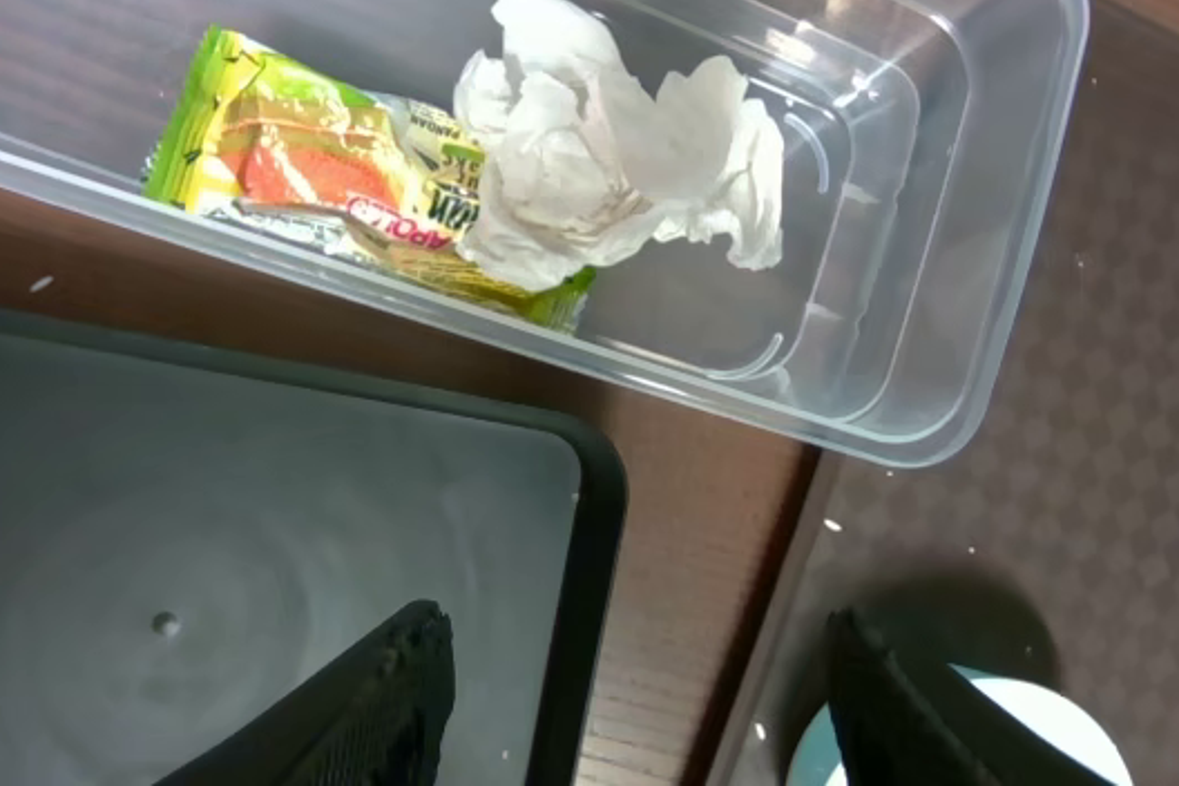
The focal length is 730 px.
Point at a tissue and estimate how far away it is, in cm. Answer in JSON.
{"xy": [624, 168], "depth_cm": 19.4}
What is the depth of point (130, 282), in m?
0.23
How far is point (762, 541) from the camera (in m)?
0.27
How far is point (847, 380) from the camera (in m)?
0.27
